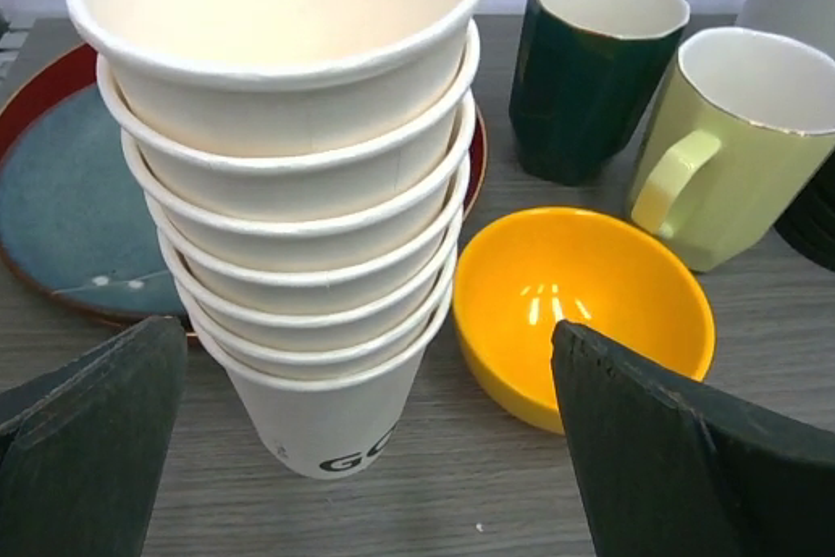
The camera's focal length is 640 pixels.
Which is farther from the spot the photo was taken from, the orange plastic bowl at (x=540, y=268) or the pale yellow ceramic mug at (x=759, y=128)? The orange plastic bowl.
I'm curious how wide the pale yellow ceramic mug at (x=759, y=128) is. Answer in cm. About 8.0 cm.
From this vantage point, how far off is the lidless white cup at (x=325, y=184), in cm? About 12.8 cm.
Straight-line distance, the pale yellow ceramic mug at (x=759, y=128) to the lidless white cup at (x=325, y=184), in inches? About 9.0 in.
